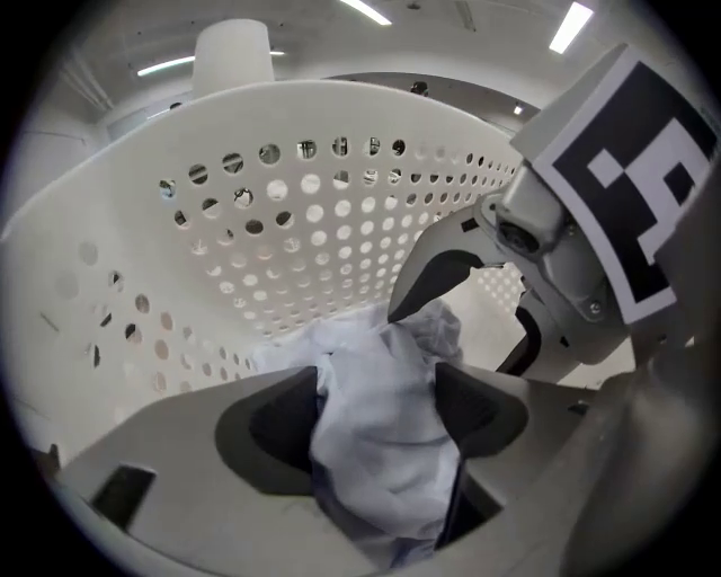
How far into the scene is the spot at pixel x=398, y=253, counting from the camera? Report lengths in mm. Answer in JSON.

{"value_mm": 140}

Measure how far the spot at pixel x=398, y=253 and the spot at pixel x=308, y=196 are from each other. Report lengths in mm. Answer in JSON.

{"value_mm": 84}

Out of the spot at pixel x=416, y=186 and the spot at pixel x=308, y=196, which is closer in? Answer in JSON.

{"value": "spot at pixel x=308, y=196"}

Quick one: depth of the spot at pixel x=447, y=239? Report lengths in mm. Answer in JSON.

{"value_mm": 92}

